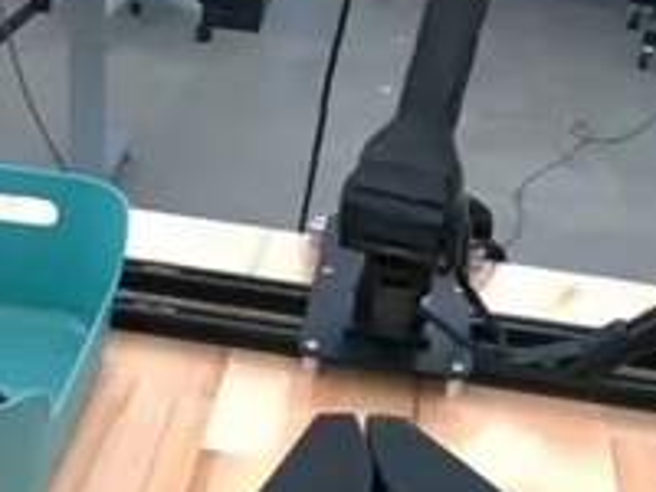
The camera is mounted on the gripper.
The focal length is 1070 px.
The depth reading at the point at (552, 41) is 159.6 in.
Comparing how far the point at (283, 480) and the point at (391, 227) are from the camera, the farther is the point at (391, 227).
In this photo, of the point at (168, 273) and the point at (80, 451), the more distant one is the point at (168, 273).
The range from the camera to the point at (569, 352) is 31.0 in.
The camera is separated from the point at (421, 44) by 29.1 in.
